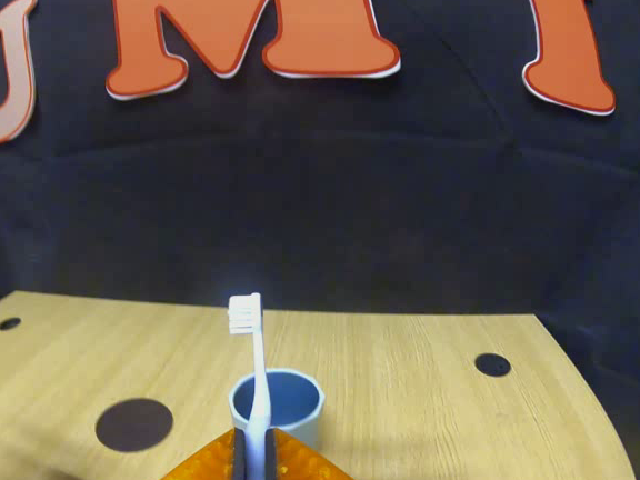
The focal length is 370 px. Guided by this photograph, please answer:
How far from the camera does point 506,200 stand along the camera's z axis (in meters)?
0.436

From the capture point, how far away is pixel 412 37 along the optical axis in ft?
1.123

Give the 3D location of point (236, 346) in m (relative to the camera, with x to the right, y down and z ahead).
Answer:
(-0.115, 0.168, 0.467)

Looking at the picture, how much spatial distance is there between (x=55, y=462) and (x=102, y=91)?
0.533 m

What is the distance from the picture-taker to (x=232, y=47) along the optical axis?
0.360m

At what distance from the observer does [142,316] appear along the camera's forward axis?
0.543 meters

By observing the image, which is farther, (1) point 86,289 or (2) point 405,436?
(1) point 86,289

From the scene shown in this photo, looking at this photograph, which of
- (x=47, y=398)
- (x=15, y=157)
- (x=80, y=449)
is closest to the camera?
(x=80, y=449)

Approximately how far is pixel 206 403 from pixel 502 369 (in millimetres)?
381

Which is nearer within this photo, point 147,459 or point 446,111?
point 147,459

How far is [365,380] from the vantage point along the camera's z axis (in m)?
0.399

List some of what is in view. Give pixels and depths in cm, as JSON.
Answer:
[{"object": "brush", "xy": [262, 408], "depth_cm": 13.9}]

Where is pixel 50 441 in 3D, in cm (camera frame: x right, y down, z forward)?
(-28.2, 24.3, 24.0)

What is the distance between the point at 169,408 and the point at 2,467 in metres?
0.224

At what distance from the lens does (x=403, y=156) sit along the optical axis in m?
0.424

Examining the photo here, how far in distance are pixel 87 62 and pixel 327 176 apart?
0.386m

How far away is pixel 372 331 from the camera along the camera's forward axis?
0.508 m

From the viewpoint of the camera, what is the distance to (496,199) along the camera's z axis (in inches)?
17.20
